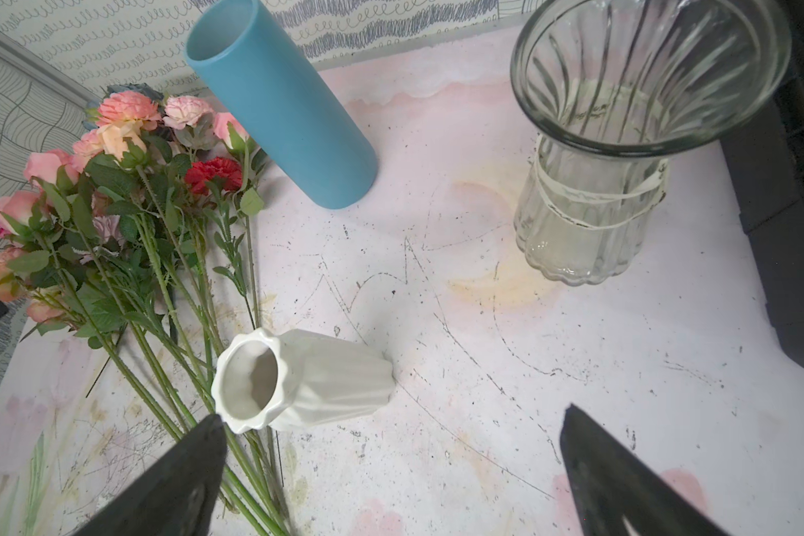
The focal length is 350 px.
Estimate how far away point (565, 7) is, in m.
0.170
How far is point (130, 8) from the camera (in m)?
0.516
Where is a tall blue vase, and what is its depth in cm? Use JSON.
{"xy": [245, 57], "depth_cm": 25.5}
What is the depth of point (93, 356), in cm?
49.6
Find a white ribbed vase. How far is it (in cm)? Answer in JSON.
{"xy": [296, 380], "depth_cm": 19.4}
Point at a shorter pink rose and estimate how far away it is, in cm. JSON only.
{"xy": [186, 108], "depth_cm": 47.8}
